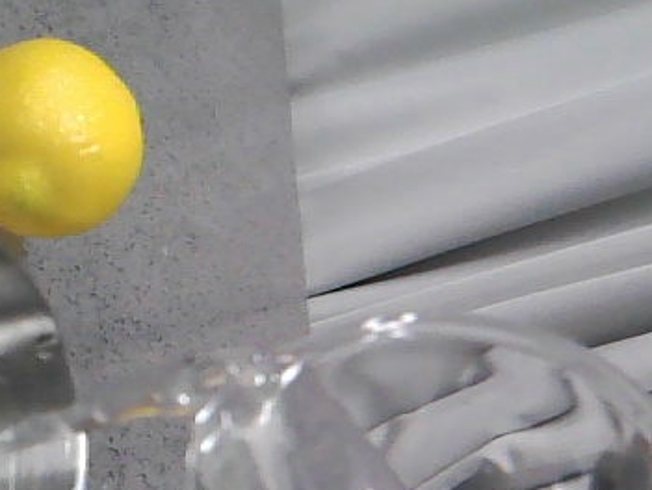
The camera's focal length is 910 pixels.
Please report the distance between the lens and the surface at [383, 373].
A) 1004mm
B) 478mm
C) 108mm
D) 227mm
Answer: C)
How far apart are the surface at [221, 260] and the surface at [532, 318] in real space, point to point?
A) 791mm
B) 404mm
C) 1545mm
D) 207mm
Answer: D)
Distance from the surface at [511, 296] to the surface at [548, 8]?
A) 74mm
B) 270mm
C) 142mm
D) 39mm
Answer: B)
How far into the scene is the surface at [554, 231], counting from the camera?
A) 1341mm
B) 2706mm
C) 330mm
D) 665mm
Answer: D)
Depth reading at the surface at [511, 296]?
A) 616mm
B) 348mm
Answer: A)
How far is the surface at [221, 260] from me, looking through this camera?
A) 1112mm
B) 296mm
C) 573mm
Answer: C)
Tell me how far into the scene the surface at [532, 318] sits, measured from the camera.
A) 341mm
B) 599mm
C) 195mm
D) 111mm
Answer: B)
How far is the surface at [548, 8] from me, looking through this camera?
A) 372mm
B) 1487mm
C) 744mm
Answer: C)
